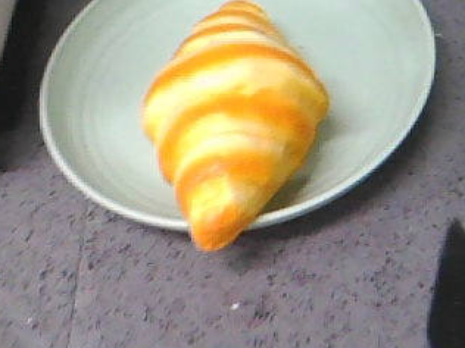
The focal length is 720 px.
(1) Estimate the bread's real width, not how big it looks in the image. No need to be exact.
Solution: about 0.07m
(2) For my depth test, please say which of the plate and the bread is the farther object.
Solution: the plate
